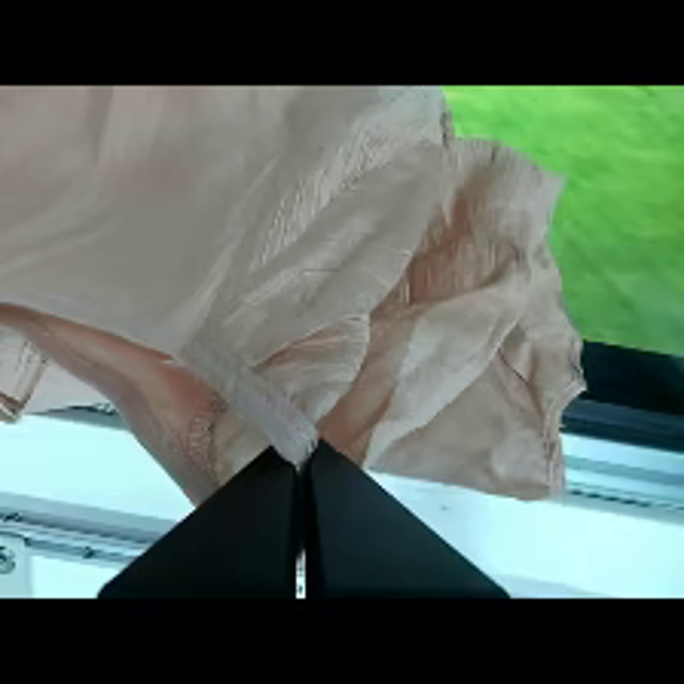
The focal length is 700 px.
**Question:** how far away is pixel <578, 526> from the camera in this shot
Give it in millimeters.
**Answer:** 438mm

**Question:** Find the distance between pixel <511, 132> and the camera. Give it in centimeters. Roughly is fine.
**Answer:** 36cm

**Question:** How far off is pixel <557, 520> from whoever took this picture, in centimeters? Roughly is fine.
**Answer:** 44cm

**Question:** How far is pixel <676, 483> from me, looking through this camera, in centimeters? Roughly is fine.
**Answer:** 42cm

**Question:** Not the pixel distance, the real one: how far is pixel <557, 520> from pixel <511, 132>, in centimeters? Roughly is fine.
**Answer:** 23cm

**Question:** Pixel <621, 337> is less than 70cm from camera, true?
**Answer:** Yes

